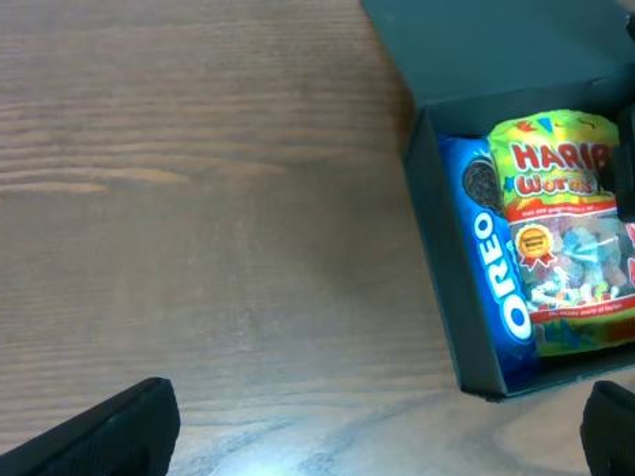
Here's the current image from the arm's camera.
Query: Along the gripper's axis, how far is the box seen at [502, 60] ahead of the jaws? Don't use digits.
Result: twenty-six centimetres
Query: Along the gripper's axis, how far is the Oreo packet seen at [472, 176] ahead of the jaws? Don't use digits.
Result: twenty-two centimetres
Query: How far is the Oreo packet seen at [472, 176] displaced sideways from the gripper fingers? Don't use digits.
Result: right seven centimetres
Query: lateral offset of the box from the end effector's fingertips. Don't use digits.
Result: right nine centimetres
